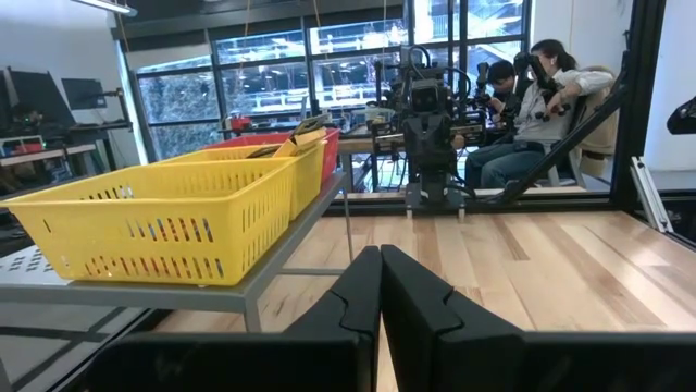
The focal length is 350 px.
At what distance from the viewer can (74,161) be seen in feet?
11.25

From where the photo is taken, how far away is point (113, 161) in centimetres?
394.2

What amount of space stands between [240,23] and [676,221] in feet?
14.28

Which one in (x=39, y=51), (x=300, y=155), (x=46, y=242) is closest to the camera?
(x=46, y=242)

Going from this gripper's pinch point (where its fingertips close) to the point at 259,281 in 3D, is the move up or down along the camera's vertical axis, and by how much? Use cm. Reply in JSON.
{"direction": "down", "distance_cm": 3.1}

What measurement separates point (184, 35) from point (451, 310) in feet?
16.08

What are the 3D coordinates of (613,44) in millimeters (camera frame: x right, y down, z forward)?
(2510, -1477, 3314)

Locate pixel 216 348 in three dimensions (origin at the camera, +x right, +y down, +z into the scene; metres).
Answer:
(-0.013, 0.015, 0.034)

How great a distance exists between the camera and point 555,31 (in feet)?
11.22

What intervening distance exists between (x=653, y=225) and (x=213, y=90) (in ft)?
14.54

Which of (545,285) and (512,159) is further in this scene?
(512,159)

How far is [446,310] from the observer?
0.213ft

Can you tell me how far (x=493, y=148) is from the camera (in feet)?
7.76

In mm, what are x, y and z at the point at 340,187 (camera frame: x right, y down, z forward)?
(-12, -15, 454)

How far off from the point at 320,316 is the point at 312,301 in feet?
1.38

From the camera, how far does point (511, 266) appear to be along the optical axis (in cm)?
51.4

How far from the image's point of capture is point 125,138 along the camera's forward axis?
13.497 feet

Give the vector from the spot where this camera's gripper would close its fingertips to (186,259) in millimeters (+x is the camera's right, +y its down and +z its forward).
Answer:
(-101, 14, 85)

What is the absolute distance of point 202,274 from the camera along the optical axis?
0.650 feet

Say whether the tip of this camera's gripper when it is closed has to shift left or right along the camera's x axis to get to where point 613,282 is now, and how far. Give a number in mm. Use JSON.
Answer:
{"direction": "right", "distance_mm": 332}

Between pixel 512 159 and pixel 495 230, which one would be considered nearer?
pixel 495 230

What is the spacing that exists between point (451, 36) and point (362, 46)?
0.93m

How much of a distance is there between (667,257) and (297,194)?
54.7 centimetres

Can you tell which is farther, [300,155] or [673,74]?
[673,74]

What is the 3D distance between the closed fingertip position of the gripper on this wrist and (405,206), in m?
0.67

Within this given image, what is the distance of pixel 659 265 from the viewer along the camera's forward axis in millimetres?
484

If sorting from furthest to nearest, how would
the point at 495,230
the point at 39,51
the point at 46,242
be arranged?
the point at 39,51
the point at 495,230
the point at 46,242
